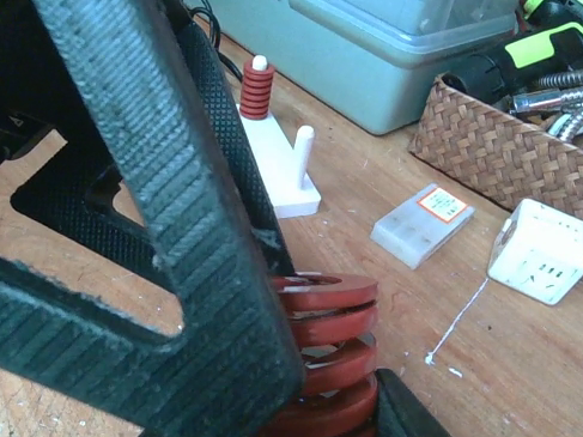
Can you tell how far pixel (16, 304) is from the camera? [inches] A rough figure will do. 2 inches
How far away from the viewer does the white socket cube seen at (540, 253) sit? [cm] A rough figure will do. 35 centimeters
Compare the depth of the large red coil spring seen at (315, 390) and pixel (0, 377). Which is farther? pixel (0, 377)
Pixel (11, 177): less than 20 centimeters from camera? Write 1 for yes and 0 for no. 0
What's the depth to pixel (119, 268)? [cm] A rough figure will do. 33 centimeters
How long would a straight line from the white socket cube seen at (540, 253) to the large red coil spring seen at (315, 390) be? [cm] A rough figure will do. 33 centimeters
